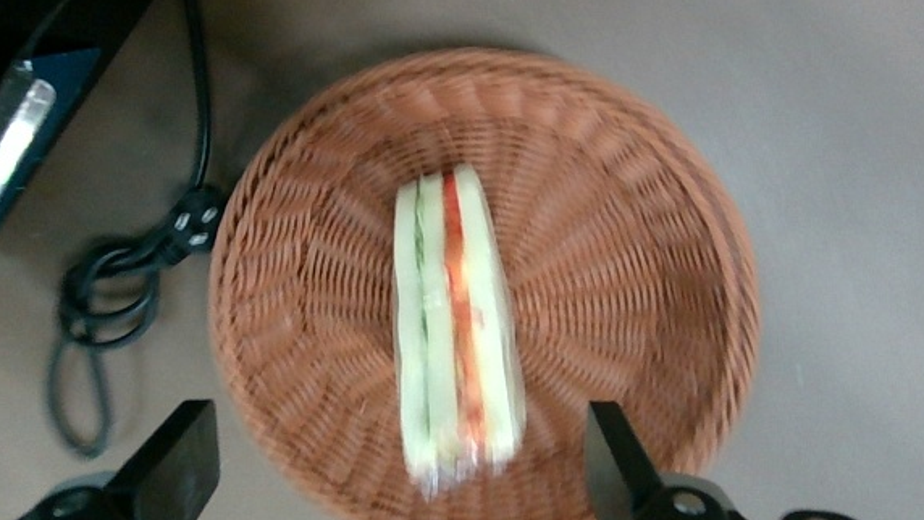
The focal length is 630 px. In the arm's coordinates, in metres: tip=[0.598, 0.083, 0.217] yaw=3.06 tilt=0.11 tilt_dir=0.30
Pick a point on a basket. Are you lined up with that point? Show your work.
Basket: at (629, 251)
Spot straight below the gripper: (459, 249)
Offset right in the picture ≈ 0.093 m
Offset up in the picture ≈ -0.014 m
Picture right, in the arm's axes = (cos(yaw), sin(yaw)) = (cos(3.06), sin(3.06)) = (-0.997, 0.082)
Picture up, in the arm's axes = (-sin(yaw), cos(yaw)) = (-0.082, -0.997)
Move = offset right × picture right + offset up × picture up = 0.093 × (-0.997, 0.082) + (-0.014) × (-0.082, -0.997) = (-0.092, 0.022) m
New position = tip + move = (0.598, 0.083) + (-0.092, 0.022) = (0.506, 0.105) m
Distance to move = √((-0.092)² + 0.022²) = 0.095 m
Lined up (within 0.02 m)? 0.095 ≥ 0.02, so no
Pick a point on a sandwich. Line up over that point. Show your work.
Sandwich: at (454, 322)
Spot straight below the gripper: (459, 249)
Offset right in the picture ≈ 0.000 m
Offset up in the picture ≈ -0.029 m
Picture right, in the arm's axes = (cos(yaw), sin(yaw)) = (cos(3.06), sin(3.06)) = (-0.997, 0.082)
Picture up, in the arm's axes = (-sin(yaw), cos(yaw)) = (-0.082, -0.997)
Move = offset right × picture right + offset up × picture up = 0.000 × (-0.997, 0.082) + (-0.029) × (-0.082, -0.997) = (0.002, 0.029) m
New position = tip + move = (0.598, 0.083) + (0.002, 0.029) = (0.600, 0.112) m
Distance to move = √(0.002² + 0.029²) = 0.029 m
Lined up before moving (within 0.02 m)? 0.029 ≥ 0.02, so no
